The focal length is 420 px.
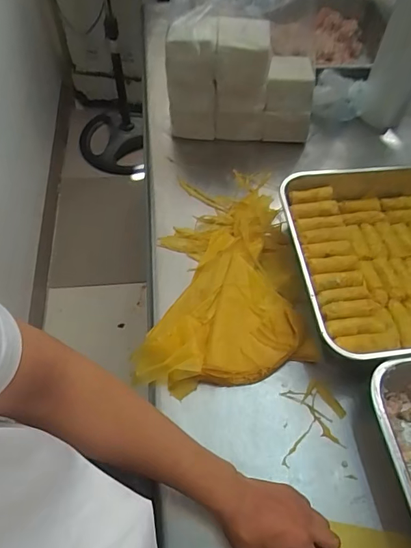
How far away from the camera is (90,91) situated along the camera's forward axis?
2312mm

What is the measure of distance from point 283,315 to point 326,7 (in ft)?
2.991

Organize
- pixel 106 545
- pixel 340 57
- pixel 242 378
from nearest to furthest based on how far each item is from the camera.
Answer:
pixel 106 545, pixel 242 378, pixel 340 57

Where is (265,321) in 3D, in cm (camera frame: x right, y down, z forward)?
(9.0, 7.1, 62.1)

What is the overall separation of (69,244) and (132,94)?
873 mm

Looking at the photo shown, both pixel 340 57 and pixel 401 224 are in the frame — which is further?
pixel 340 57

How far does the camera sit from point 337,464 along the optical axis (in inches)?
20.77

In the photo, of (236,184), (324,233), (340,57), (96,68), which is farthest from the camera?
(96,68)

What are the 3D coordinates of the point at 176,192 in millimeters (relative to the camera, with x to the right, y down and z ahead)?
(-57, -162, 846)

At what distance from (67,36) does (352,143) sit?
5.857 feet

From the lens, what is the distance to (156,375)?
1.937ft

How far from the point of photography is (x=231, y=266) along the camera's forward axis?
2.197 feet

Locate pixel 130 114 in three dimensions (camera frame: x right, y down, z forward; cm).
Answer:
(-38.2, -81.5, 218.6)

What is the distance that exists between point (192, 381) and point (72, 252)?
2.009 metres

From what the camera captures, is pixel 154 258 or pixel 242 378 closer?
pixel 242 378

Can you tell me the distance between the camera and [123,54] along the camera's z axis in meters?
1.998

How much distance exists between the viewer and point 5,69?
1.501m

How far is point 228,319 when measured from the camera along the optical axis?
62.6 cm

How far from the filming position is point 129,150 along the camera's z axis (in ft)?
7.003

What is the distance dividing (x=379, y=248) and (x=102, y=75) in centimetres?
193.8

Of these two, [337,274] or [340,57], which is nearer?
[337,274]

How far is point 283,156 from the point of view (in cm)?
88.2

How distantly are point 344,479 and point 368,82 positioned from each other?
81.2 centimetres
